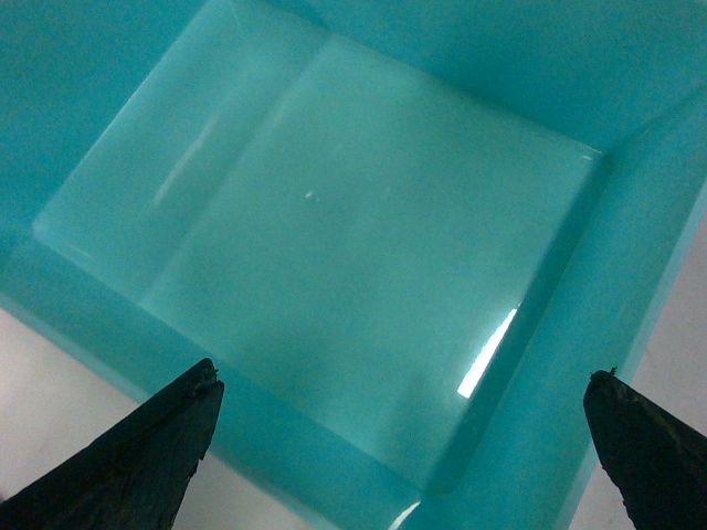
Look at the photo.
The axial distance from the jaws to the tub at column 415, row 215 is 0.167 meters.
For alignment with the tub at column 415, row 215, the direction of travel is right.
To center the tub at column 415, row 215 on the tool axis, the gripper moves 0.019 meters to the right and 0.030 meters down.
